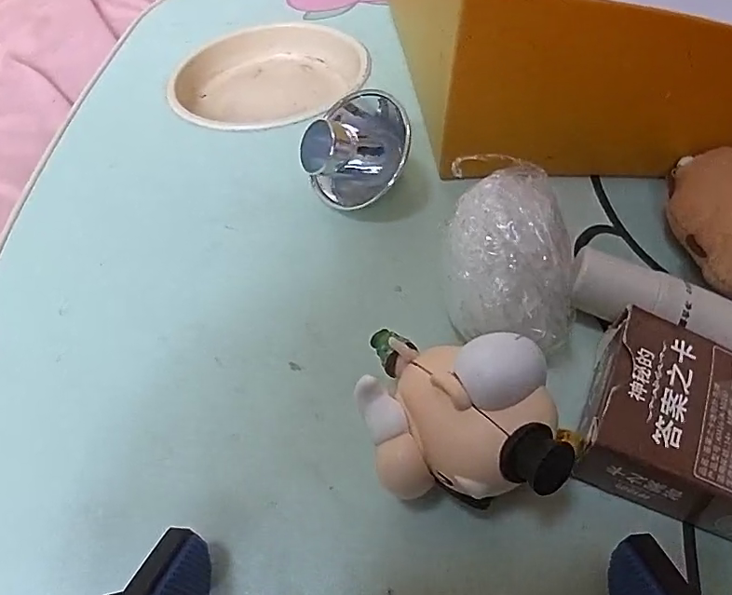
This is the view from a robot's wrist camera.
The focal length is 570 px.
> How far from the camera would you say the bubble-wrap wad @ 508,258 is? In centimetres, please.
12.5 cm
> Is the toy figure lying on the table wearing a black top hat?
Yes, the figure has a small black top hat.
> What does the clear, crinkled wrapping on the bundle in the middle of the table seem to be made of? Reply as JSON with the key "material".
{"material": "plastic"}
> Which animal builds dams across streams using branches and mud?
The beaver
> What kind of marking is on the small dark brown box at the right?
It has white Chinese characters printed on it.
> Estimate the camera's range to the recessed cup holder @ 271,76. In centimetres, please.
23.3 cm
